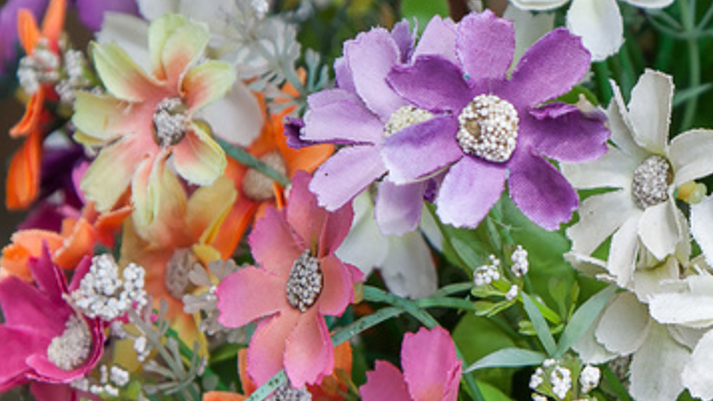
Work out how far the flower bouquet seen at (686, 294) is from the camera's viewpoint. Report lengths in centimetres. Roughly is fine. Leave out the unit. 45
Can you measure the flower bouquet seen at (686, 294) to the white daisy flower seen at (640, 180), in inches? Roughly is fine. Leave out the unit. 1
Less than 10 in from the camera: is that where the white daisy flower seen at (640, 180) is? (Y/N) N
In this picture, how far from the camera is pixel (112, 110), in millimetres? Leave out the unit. 505
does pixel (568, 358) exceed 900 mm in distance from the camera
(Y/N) N
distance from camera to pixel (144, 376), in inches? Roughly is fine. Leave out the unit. 20
